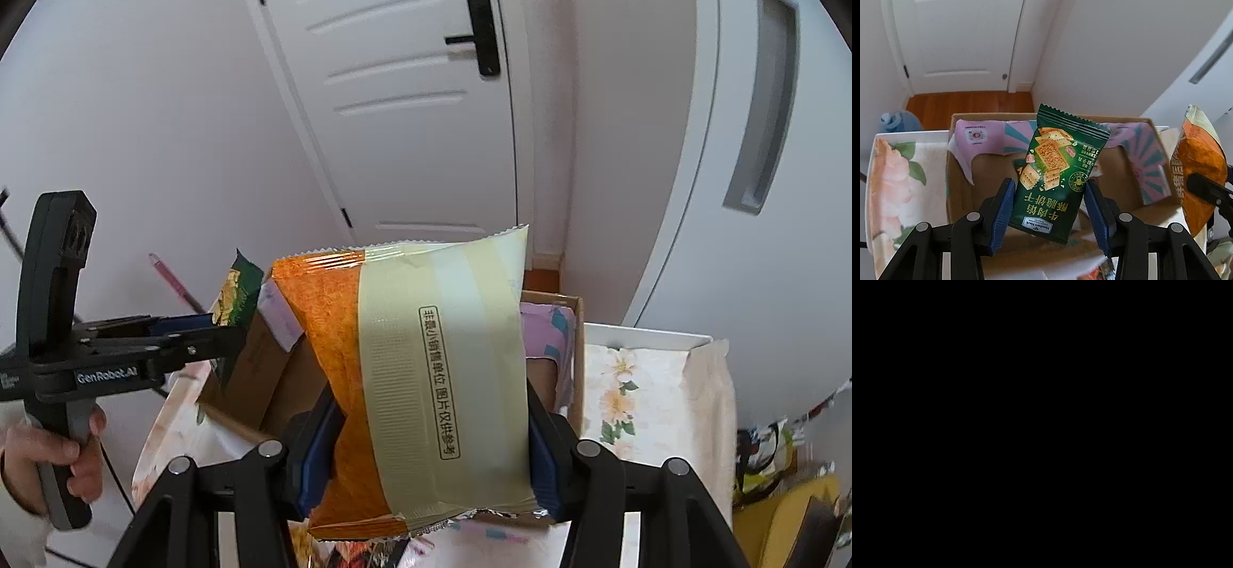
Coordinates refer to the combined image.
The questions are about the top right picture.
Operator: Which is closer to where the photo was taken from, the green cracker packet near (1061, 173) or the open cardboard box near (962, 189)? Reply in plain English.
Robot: The green cracker packet is nearer.
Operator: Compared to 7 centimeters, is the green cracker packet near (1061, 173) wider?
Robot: No.
